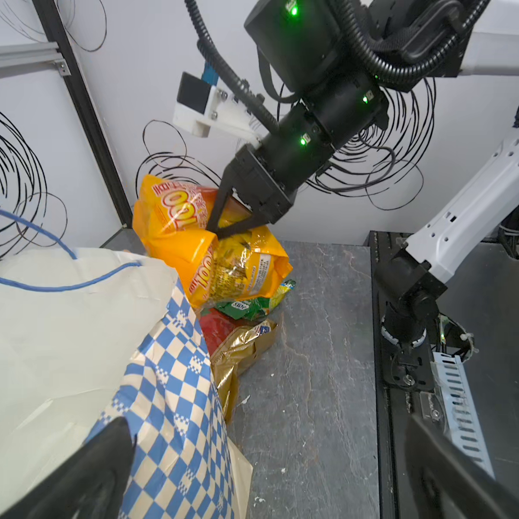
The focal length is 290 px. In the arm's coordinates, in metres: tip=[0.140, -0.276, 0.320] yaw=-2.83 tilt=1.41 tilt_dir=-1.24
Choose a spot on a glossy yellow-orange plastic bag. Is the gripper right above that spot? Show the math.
Glossy yellow-orange plastic bag: at (178, 225)
Where the gripper would land: below the image
Offset right in the image ≈ -0.094 m
Offset up in the image ≈ 0.216 m
Image right, in the arm's axes = (cos(yaw), sin(yaw)) = (cos(-2.83), sin(-2.83)) = (-0.952, -0.307)
Image up, in the arm's axes = (-sin(yaw), cos(yaw)) = (0.307, -0.952)
Move = offset right × image right + offset up × image up = -0.094 × (-0.952, -0.307) + 0.216 × (0.307, -0.952) = (0.156, -0.177) m
New position = tip + move = (0.140, -0.276) + (0.156, -0.177) = (0.296, -0.453) m
Length of the move = √(0.156² + (-0.177)²) = 0.236 m
Lined up (within 0.02 m)? 0.236 ≥ 0.02, so no
